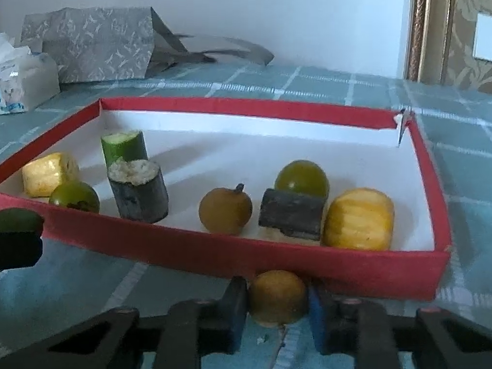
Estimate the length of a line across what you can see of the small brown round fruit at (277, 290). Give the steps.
Physical size: about 2.3 cm
Opposite edges: (277, 270), (279, 327)
Size in pixels = sqrt((279 - 277)^2 + (327 - 270)^2) = 57 px
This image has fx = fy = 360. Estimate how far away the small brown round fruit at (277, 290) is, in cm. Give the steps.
Distance = focal length * physical size / size in pixels = 360 * 2.3 / 57 = 14.5 cm
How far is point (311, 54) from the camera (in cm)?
74.2
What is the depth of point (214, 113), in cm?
33.9
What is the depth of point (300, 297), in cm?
13.6
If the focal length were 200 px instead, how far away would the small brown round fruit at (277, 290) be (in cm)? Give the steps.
Distance = focal length * physical size / size in pixels = 200 * 2.3 / 57 = 8.1 cm
